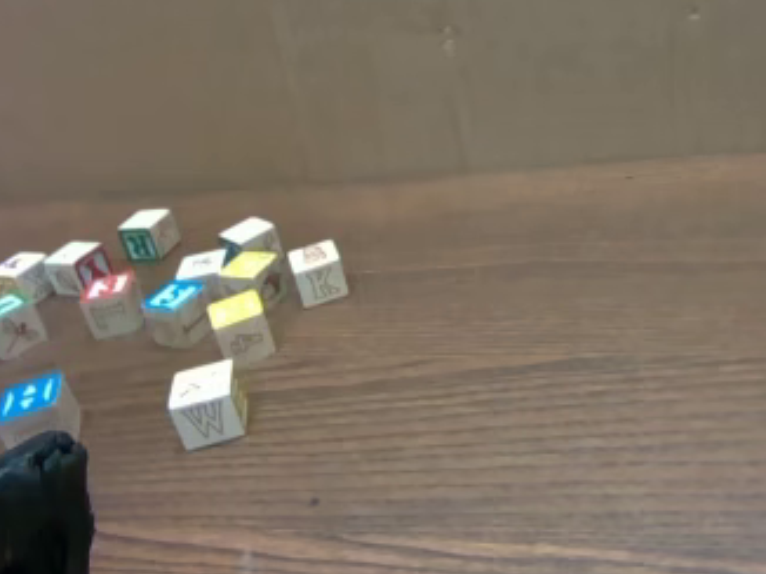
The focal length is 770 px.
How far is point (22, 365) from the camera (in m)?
0.488
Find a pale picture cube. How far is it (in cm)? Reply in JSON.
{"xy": [313, 259], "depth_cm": 49.4}
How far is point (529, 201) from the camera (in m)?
0.593
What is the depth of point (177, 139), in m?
0.712
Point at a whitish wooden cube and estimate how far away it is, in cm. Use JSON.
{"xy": [207, 401], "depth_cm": 37.9}
